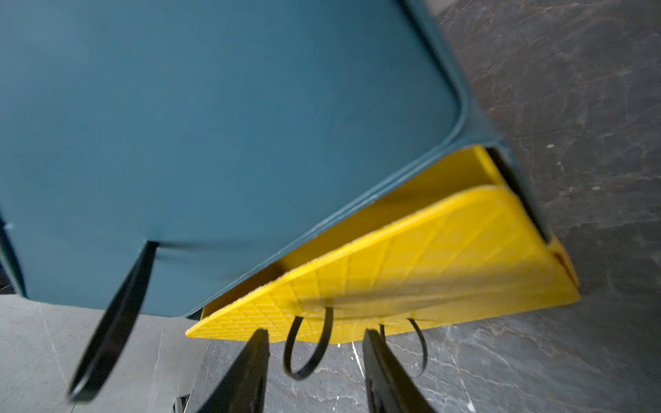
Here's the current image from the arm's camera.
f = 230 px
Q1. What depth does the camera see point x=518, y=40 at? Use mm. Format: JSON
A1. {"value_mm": 203}

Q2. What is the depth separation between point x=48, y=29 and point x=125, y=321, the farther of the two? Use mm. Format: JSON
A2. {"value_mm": 29}

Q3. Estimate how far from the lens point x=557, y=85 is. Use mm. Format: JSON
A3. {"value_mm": 168}

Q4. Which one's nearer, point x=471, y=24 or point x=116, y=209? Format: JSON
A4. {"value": "point x=116, y=209"}

